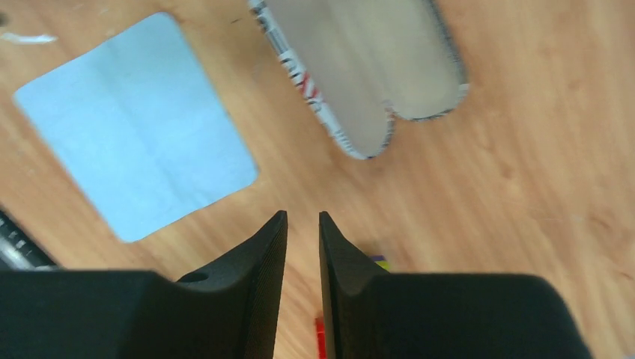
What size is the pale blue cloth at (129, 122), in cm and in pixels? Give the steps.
Physical span ≈ 14.1 cm
Endpoints: (90, 52), (182, 216)
Apparent span = √((182 - 90)² + (216 - 52)²) = 188 px
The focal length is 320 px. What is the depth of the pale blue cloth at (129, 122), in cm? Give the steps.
Depth = focal length × physical span / apparent span = 320 × 14.1 / 188 = 24.0 cm
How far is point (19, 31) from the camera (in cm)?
22.8
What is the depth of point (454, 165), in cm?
27.2
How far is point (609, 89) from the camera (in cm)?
26.2
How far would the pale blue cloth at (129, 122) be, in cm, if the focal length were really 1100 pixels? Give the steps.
Depth = focal length × physical span / apparent span = 1100 × 14.1 / 188 = 82.5 cm
